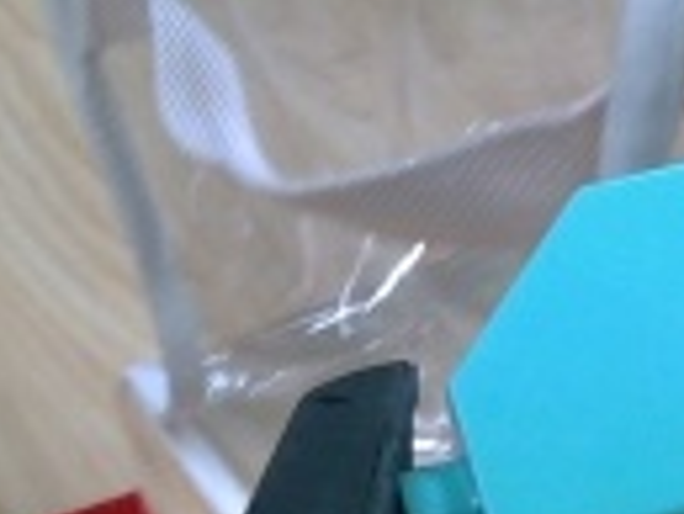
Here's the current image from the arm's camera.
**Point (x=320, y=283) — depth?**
39.2 centimeters

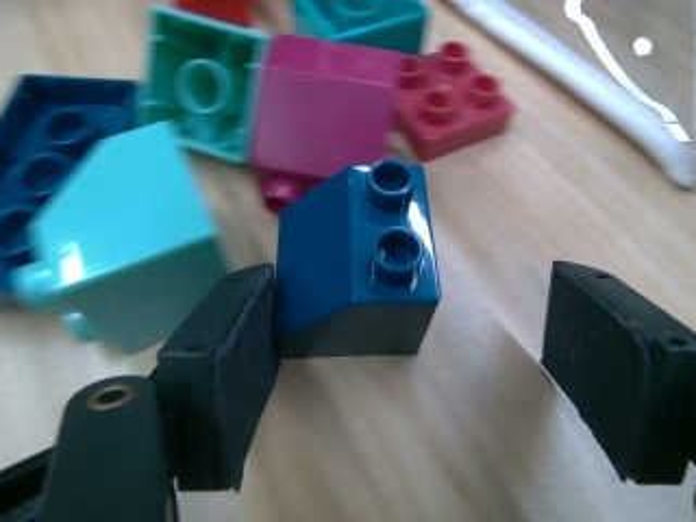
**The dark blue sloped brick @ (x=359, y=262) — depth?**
7.5 centimeters

